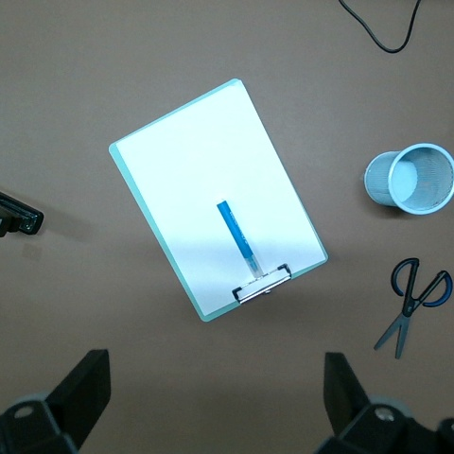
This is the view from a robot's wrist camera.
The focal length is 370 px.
Measured from the fingertips in the gripper frame, the clipboard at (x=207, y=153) lies 4.0cm left, 12.6cm up and 40.3cm forward.
Measured from the fingertips, the blue marker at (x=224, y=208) is 39.8cm away.
